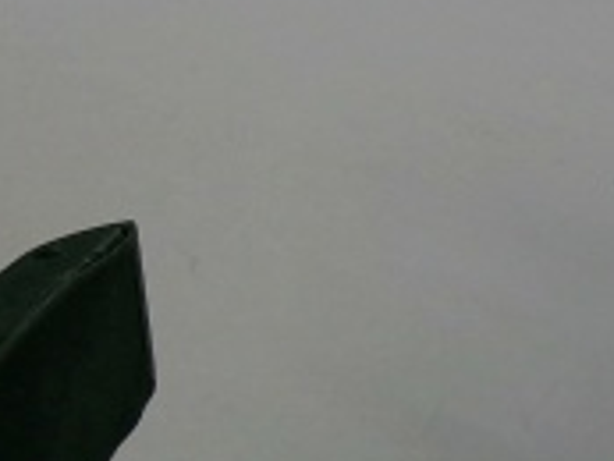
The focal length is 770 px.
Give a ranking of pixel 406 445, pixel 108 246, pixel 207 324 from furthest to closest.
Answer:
1. pixel 207 324
2. pixel 406 445
3. pixel 108 246

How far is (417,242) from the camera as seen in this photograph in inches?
7.76

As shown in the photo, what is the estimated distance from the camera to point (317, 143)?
231mm

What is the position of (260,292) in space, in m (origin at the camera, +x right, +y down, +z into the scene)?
(-0.010, 0.015, 0.197)

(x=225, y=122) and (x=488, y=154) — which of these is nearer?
(x=488, y=154)

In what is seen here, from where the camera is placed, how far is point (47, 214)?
234mm

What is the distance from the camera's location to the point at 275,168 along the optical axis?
0.746 feet

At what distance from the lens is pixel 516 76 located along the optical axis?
0.766 ft

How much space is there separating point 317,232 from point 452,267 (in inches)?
1.51

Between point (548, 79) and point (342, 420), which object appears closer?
point (342, 420)

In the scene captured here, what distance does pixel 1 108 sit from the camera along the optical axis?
10.87 inches

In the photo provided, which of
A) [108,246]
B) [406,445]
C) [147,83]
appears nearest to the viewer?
[108,246]

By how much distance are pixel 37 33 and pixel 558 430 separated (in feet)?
0.801

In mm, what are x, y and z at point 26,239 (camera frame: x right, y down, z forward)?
(-75, 2, 228)

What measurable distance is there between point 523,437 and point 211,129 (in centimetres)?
13.8

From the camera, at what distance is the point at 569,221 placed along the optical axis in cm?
19.1

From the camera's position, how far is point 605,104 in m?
0.217

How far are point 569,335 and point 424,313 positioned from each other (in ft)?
0.112

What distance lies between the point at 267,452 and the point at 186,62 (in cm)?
15.4

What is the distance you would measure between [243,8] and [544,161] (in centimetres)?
13.9

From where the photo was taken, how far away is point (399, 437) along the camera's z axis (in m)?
0.162

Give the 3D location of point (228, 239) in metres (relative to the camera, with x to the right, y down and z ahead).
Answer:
(-0.020, 0.002, 0.212)
